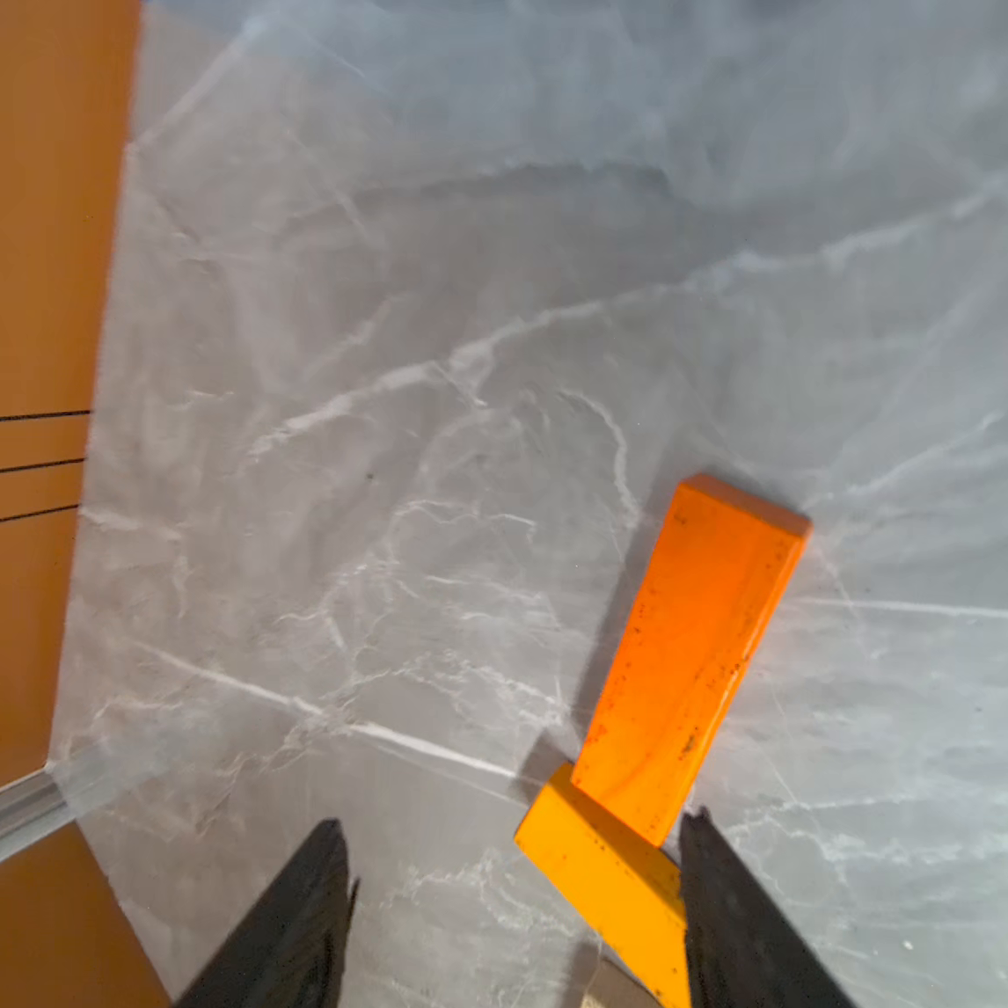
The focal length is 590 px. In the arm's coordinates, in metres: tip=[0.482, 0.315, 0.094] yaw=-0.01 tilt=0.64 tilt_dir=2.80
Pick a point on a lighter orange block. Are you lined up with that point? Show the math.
Lighter orange block: at (610, 878)
Spot straight below the gripper: (675, 673)
Error right in the picture ≈ -0.013 m
Error up in the picture ≈ -0.066 m
Picture right, in the arm's axes = (cos(yaw), sin(yaw)) = (cos(-0.01), sin(-0.01)) = (1.000, -0.010)
Picture up, in the arm's axes = (-sin(yaw), cos(yaw)) = (0.010, 1.000)
Move = error right × picture right + error up × picture up = -0.013 × (1.000, -0.010) + (-0.066) × (0.010, 1.000) = (-0.014, -0.066) m
Target = tip + move = (0.482, 0.315) + (-0.014, -0.066) = (0.468, 0.249) m
Distance to move = √((-0.014)² + (-0.066)²) = 0.067 m
Lined up (within 0.02 m)? 0.067 ≥ 0.02, so no
